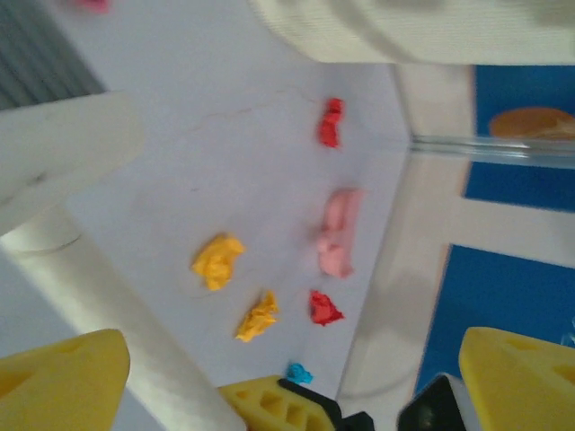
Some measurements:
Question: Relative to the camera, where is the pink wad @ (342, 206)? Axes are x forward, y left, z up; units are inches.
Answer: (19.9, -3.1, 0.5)

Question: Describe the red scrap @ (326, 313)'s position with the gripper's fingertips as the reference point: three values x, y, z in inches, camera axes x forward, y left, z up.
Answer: (16.6, -2.1, -4.3)

